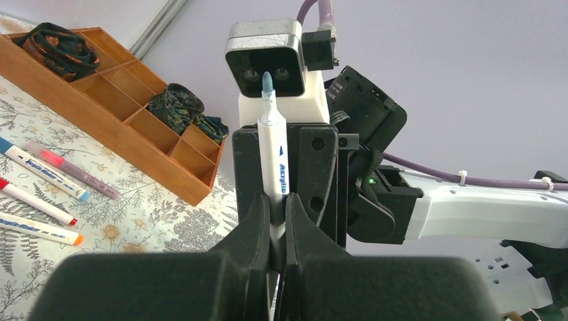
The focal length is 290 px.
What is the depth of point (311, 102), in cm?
17.9
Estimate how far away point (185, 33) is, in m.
0.744
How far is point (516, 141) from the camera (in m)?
0.592
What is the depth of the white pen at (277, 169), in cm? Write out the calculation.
True span: about 1.2 cm
Edges: (262, 170), (288, 169)
Span in the image = sqrt((288 - 262)^2 + (170 - 169)^2) = 26 px
Distance from the camera = focal length * true span / span in the image = 290 * 1.2 / 26 = 13.4 cm
